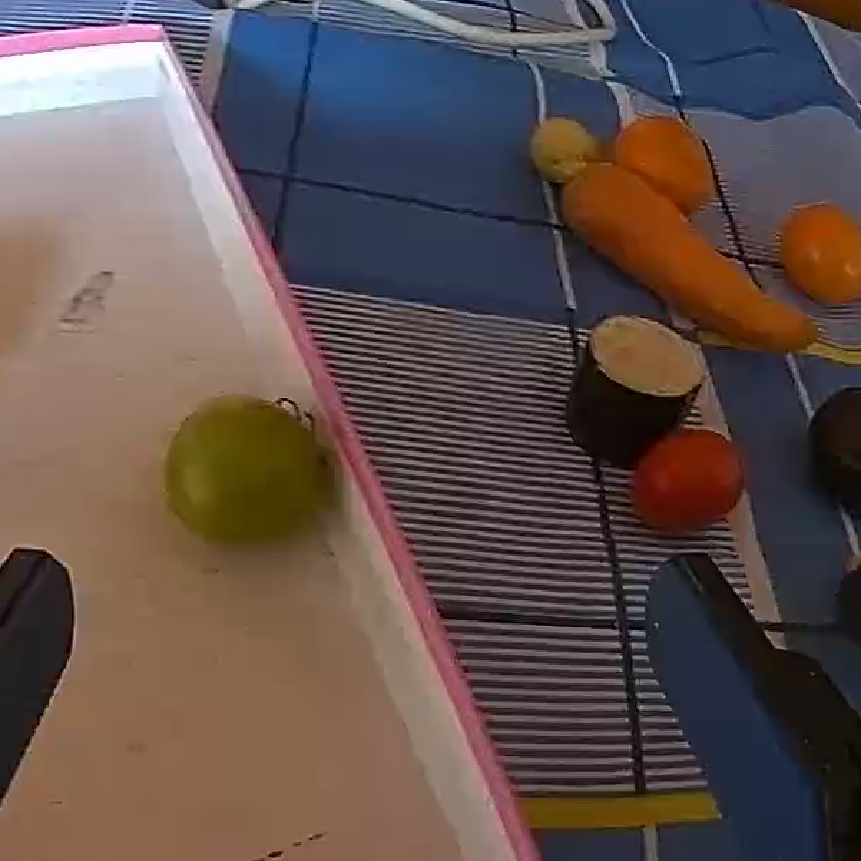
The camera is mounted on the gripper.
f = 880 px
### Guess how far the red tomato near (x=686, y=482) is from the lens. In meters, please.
It's roughly 0.206 meters from the lens.

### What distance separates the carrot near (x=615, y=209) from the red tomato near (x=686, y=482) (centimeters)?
Close to 11.0 centimeters.

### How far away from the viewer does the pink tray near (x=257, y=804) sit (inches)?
Around 6.0 inches.

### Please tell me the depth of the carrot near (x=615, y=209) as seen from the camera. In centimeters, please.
Roughly 28.5 centimeters.

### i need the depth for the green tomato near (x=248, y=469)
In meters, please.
Roughly 0.178 meters from the viewpoint.

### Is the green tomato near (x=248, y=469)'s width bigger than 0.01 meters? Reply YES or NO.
YES

